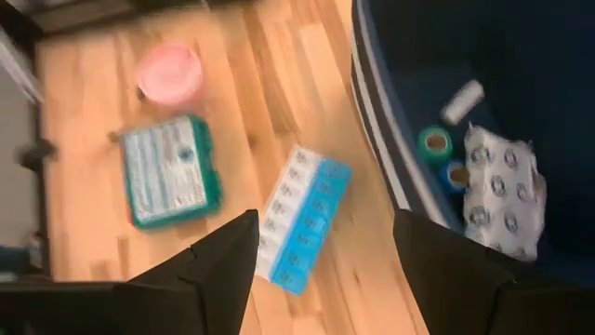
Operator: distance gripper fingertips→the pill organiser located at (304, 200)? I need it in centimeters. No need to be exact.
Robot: 31
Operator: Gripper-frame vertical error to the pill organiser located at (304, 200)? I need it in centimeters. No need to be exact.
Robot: down: 13
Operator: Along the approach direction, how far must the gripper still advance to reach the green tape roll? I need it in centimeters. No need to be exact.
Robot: 31
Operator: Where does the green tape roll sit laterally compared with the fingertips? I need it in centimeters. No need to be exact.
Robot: right: 18
